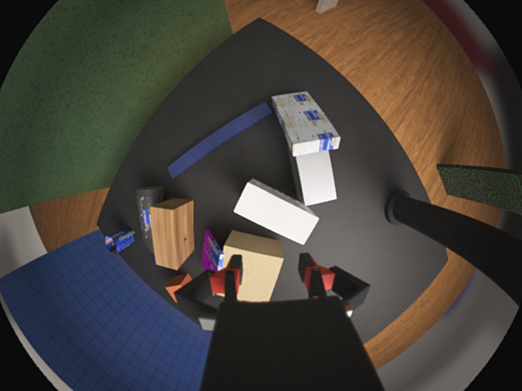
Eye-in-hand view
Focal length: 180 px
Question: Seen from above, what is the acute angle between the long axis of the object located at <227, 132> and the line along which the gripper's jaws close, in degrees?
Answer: 31 deg

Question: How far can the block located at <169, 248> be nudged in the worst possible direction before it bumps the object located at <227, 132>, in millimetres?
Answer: 45mm

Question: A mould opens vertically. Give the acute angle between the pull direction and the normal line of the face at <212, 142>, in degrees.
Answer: 1 deg

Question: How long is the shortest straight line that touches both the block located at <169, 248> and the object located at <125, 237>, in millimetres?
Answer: 134mm

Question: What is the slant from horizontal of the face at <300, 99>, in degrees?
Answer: 40 deg

